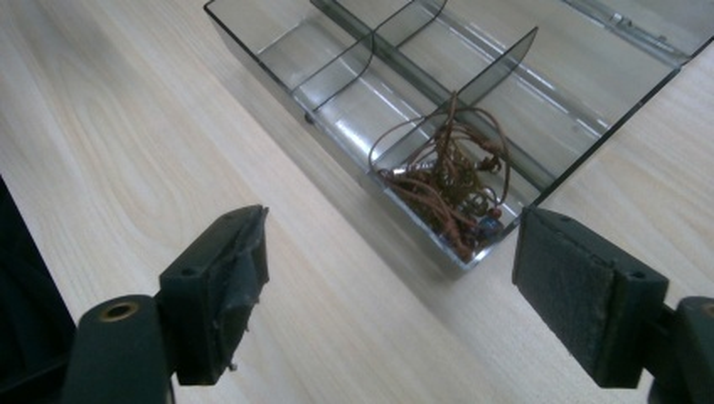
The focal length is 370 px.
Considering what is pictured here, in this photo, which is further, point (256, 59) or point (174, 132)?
point (174, 132)

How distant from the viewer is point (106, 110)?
0.23 meters

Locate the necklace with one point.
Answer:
(447, 180)

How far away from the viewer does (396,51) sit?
0.21m

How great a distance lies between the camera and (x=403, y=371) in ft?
0.52

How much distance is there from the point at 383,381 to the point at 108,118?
221 mm

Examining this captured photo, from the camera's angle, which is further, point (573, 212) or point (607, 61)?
point (607, 61)

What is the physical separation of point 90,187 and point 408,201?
184 millimetres

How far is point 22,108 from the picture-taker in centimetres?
23.8

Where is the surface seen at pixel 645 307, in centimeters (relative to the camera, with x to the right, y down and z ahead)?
(5.0, 1.8, 6.3)

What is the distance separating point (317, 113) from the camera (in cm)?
20.8

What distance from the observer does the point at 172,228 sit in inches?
7.66

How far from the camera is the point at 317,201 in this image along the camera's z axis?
19.0cm

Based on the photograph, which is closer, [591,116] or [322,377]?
[322,377]

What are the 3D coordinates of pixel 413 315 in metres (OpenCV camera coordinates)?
(0.026, 0.052, 0.166)

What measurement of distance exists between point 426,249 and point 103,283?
6.54 inches

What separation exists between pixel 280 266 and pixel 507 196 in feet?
0.38

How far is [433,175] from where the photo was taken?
0.522 ft
